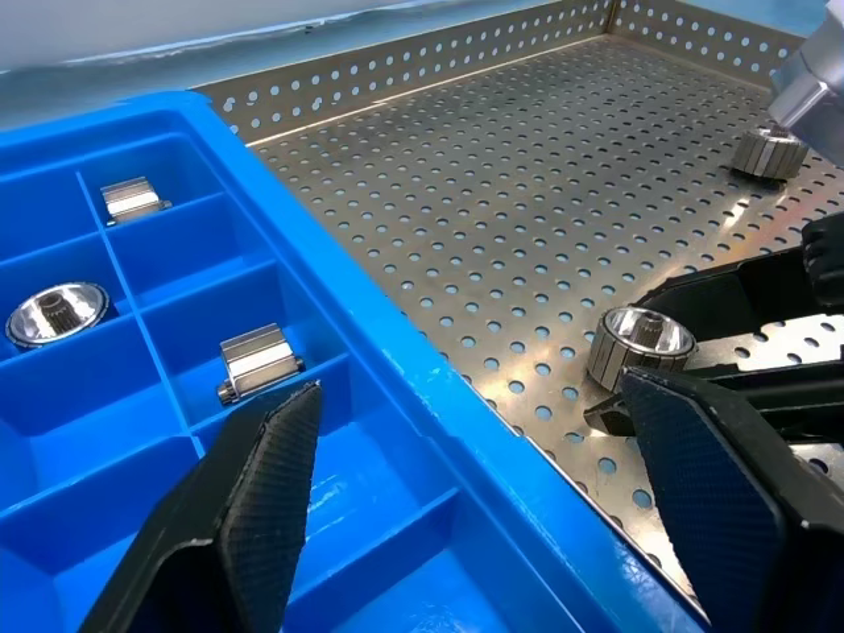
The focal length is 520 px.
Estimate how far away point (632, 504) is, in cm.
17.7
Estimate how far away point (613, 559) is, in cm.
10.3
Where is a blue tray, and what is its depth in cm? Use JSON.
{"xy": [443, 526], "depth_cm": 14.1}
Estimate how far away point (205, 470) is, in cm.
7.1
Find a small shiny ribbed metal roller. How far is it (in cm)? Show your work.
Pixel: (634, 336)
Endpoints: (590, 356), (683, 328)
Size in the image = √((683 - 590)² + (356 - 328)²) = 97 px
Real size ≈ 3.7 cm
Depth = focal length · real size / size in the image = 520 · 3.7 / 97 = 19.8 cm
